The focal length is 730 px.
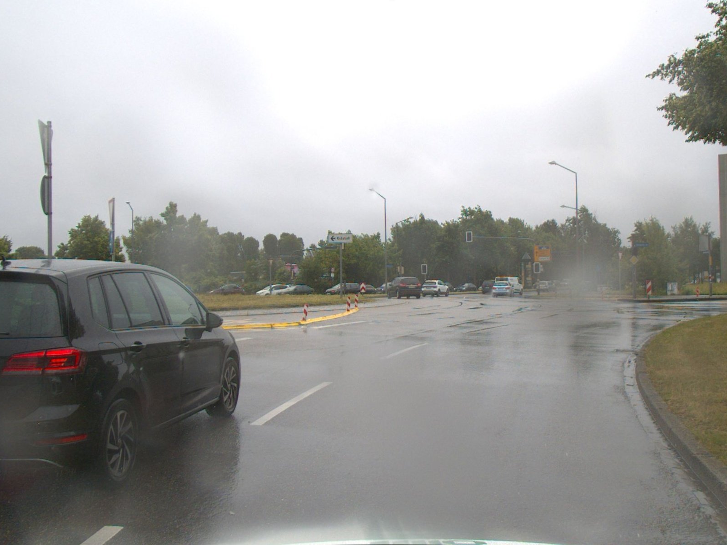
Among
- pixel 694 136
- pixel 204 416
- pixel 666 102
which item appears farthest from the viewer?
pixel 666 102

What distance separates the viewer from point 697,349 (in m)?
13.1

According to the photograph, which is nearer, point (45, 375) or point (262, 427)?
point (45, 375)

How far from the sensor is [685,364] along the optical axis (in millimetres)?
11236

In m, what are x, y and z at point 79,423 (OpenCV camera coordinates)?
(-1.71, 0.87, 4.49)

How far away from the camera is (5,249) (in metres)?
79.1

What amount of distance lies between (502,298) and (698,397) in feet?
192

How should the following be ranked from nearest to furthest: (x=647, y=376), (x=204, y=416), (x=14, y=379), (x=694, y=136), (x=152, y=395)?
(x=14, y=379), (x=152, y=395), (x=204, y=416), (x=647, y=376), (x=694, y=136)

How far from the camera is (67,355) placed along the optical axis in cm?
453

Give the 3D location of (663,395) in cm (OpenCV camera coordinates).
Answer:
(349, 137, 843)

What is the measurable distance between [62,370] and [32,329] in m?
0.30

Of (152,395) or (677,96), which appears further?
(677,96)

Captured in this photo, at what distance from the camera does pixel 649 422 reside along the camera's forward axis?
298 inches

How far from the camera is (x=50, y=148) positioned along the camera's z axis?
38.5 feet

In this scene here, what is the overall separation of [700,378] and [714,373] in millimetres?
597

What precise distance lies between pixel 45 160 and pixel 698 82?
34.7ft

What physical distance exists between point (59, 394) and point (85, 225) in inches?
3212

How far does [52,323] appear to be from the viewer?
4.44 meters

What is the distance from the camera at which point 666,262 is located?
198 feet

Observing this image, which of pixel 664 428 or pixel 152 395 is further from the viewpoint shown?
pixel 664 428

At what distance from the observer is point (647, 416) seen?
783 centimetres

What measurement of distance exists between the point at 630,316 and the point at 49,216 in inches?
1486

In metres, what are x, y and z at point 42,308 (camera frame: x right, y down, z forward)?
(-2.06, 0.22, 4.77)
